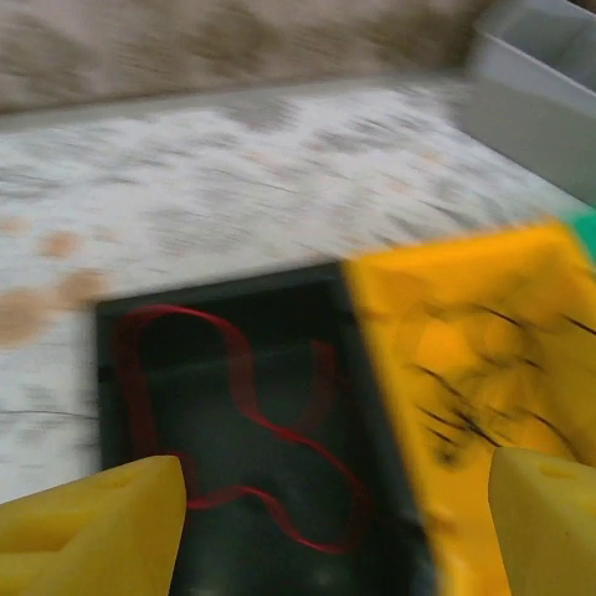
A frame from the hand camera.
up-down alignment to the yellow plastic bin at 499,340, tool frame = Down by 0.080 metres
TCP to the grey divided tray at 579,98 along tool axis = 0.261 metres
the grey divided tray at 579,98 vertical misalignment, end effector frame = Up by 0.053 metres
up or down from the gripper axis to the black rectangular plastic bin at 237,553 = Down
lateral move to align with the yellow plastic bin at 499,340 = Right by 0.104 metres
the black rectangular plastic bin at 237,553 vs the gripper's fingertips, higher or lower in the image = Lower
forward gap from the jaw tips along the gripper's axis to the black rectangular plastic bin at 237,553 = 0.089 metres
